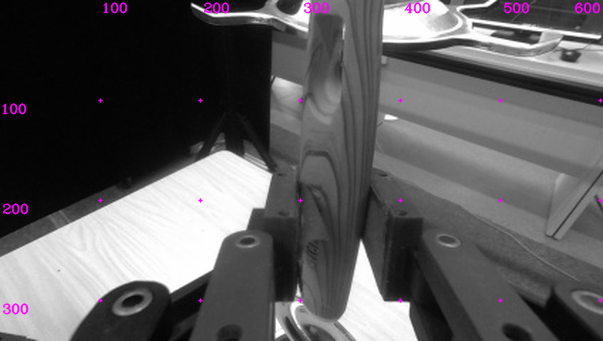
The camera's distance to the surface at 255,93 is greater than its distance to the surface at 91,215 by 117.4cm.
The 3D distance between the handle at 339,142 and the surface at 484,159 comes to 263.4cm.
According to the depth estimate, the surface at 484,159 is 232.9cm from the camera.
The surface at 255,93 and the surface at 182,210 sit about 125.6cm from each other.
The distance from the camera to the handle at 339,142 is 8.5cm.
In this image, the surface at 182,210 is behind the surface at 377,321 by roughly 14.4cm.
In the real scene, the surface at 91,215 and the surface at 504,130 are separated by 180.7cm, point to point.
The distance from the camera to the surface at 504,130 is 160.5cm.
